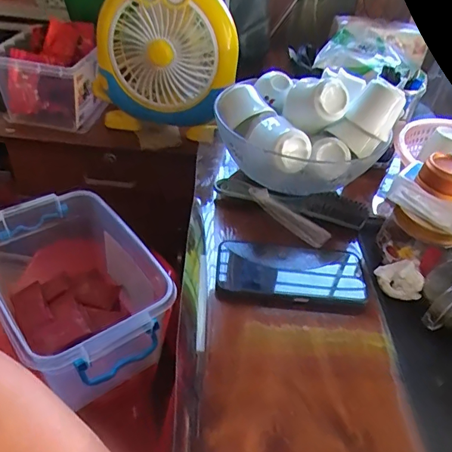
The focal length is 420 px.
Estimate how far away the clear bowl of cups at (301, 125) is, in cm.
54.6
